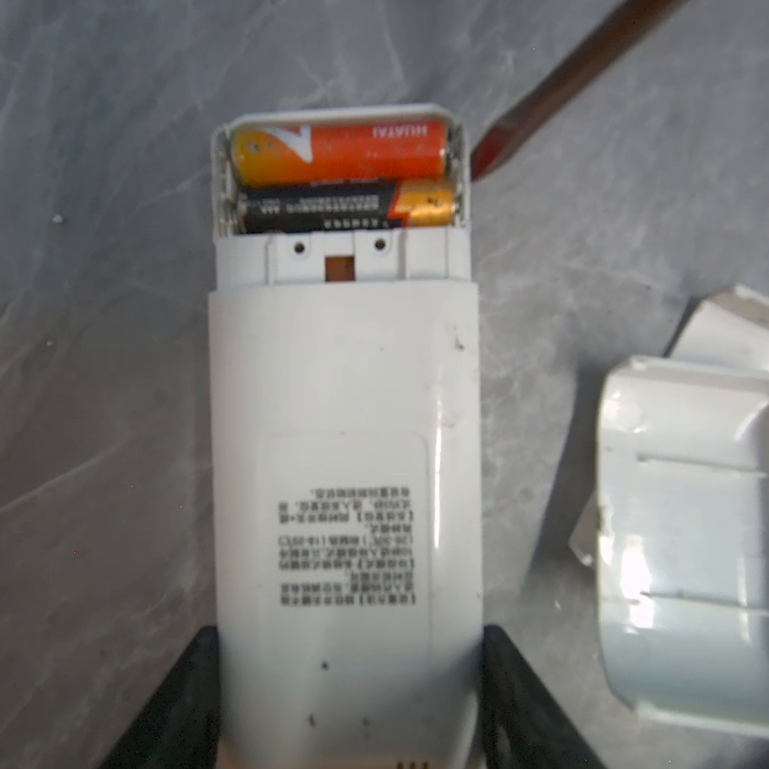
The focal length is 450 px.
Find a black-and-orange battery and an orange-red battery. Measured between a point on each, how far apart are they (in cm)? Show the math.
Black-and-orange battery: pixel (415, 203), depth ≈ 8.8 cm
Orange-red battery: pixel (383, 149), depth ≈ 8.7 cm
Difference across the image ≈ 1.1 cm
Depth difference = 8.8 − 8.7 = 0.1 cm
Straight-line distance = √(difference across the image² + depth difference²) = √(1.1² + 0.1²) = 1.1 cm
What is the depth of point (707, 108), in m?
0.091
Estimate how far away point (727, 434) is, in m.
0.089
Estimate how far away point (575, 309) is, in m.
0.096
